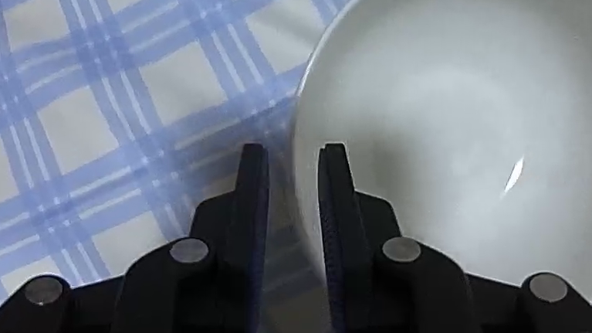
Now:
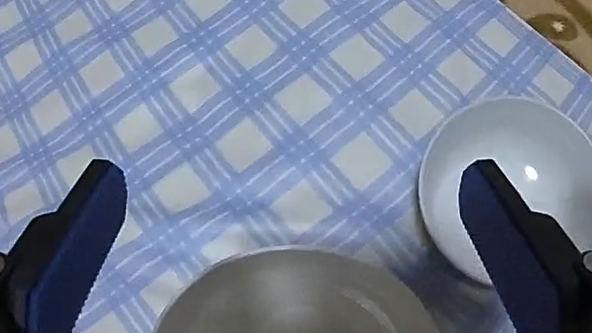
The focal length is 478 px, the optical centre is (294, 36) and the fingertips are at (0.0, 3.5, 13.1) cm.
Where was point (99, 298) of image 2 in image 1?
[178, 20]
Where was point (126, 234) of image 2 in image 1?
out of view
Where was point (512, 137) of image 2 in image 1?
out of view
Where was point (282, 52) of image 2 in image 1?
out of view
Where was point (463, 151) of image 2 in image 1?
out of view
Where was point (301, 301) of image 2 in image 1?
[472, 65]
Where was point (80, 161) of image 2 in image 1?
out of view
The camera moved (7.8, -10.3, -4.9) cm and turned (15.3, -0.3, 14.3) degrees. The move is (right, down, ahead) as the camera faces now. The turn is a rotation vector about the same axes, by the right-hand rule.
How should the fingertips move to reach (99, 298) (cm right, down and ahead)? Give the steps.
Match in image 1: (178, 20)
Lens distortion: too large to triangulate
Estimated depth ~ 24.1 cm
Right of the camera ~ -11.9 cm
Down from the camera ~ 15.9 cm
Offset = (right, down, depth) - fingertips = (-11.9, 15.9, 24.1) - (0.0, 3.5, 13.1) = (-11.9, 12.4, 11.0) cm
Would the fingertips close on that exact spot? no
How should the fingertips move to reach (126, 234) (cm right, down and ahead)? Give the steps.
Match in image 1: out of view, so can't triangulate
Estimated depth ~ 26.2 cm
Right of the camera ~ -10.3 cm
Down from the camera ~ 12.1 cm
Offset = (right, down, depth) - fingertips = (-10.3, 12.1, 26.2) - (0.0, 3.5, 13.1) = (-10.3, 8.6, 13.1) cm
Would the fingertips close on that exact spot? no
